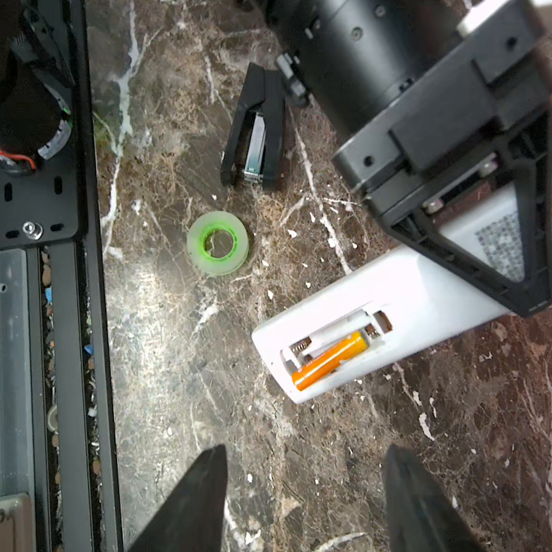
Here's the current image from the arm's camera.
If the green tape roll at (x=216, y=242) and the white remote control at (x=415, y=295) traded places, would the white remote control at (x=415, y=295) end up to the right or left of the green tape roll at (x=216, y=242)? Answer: left
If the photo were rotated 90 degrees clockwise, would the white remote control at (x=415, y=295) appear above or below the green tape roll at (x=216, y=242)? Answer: below
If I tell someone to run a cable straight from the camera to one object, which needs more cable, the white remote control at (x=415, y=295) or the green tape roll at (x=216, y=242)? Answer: the green tape roll
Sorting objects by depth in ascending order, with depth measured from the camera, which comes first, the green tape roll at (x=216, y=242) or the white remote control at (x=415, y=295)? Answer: the white remote control
